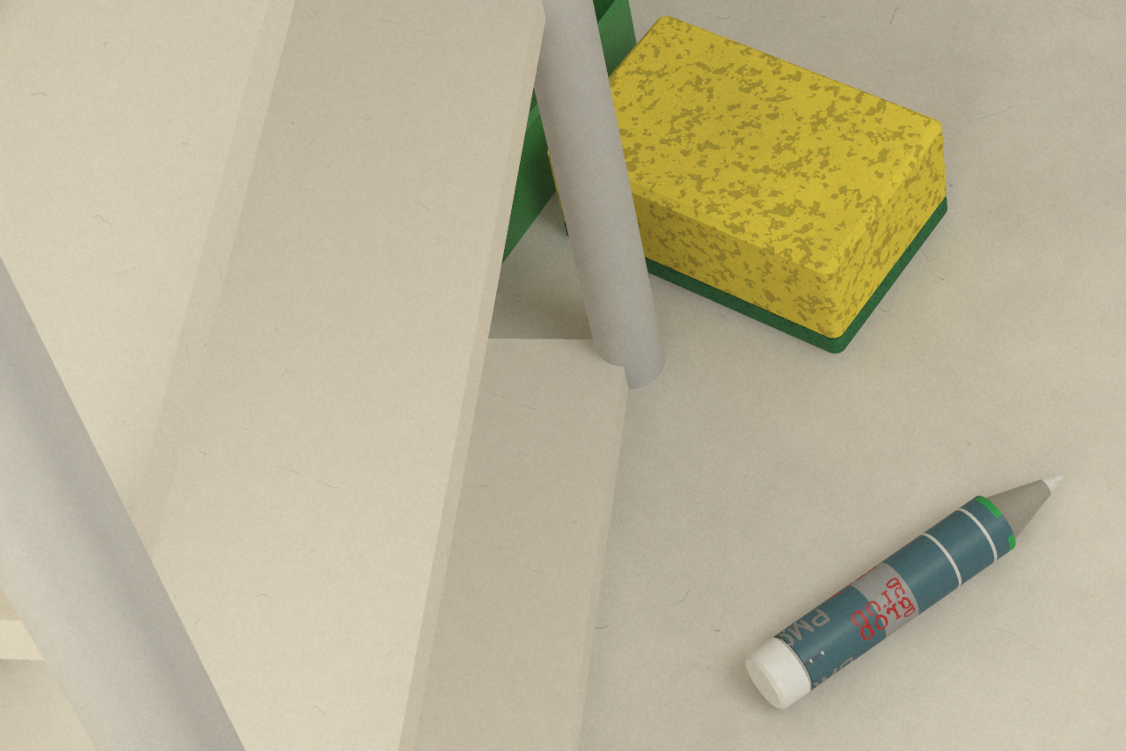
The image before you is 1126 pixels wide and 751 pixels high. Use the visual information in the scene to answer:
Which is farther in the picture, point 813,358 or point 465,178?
point 813,358

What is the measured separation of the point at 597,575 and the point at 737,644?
4.1 cm

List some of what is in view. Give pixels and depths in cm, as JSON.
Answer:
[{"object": "marker", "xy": [894, 593], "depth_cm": 67.5}]

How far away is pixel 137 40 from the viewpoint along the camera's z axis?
42.4 centimetres

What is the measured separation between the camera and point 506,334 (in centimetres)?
76.2

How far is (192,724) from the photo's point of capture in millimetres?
370

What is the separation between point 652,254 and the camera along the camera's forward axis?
2.486ft

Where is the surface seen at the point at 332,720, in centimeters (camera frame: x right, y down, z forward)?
(-4.3, 6.5, 51.4)

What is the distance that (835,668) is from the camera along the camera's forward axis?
26.49 inches

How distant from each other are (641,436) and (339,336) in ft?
0.588

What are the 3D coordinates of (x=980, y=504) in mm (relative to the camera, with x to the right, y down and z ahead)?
(105, 32, 686)

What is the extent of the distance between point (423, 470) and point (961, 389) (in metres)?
0.226

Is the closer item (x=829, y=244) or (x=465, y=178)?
(x=465, y=178)

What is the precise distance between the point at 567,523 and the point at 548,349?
0.190 ft

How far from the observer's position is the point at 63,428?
32.0cm

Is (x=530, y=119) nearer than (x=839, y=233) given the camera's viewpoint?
No

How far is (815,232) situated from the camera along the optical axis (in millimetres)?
719

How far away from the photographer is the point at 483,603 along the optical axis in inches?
27.47
